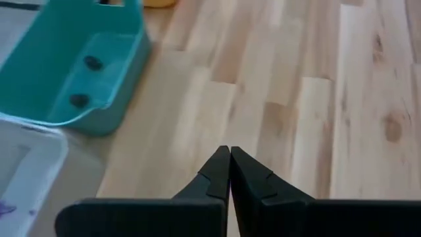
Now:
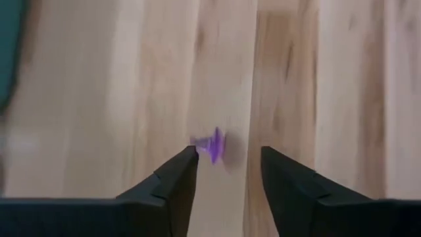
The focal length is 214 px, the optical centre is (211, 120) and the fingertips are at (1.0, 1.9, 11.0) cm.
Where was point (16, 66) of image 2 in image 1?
[125, 109]
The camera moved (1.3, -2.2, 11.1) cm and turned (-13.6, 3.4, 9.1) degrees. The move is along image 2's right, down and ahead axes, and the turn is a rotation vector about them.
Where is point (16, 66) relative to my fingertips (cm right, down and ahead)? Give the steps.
In image 1: (125, 109)
Lens distortion: small
With the camera's turn undone = (125, 109) rotated by (13.6, -3.4, -9.1) degrees = (102, 72)
Shift in x = 102 − 16 = 86 px
Pixels from centre = 102 − 211 = -109 px
Depth = (focal length × move right − pixels from centre × move ahead) ÷ shift = (214 × 1.3 − (-109) × 11.1) ÷ 86 = (278.2 − (-1209.9)) ÷ 86 = 1488.1 ÷ 86 = 17.3 cm
Right of the camera ≈ -16.1 cm
Down from the camera ≈ -4.4 cm
Offset = (right, down, depth) − fingertips = (-16.1, -4.4, 17.3) − (1.0, 1.9, 11.0) = (-17.1, -6.3, 6.3) cm
Between the fingers? no
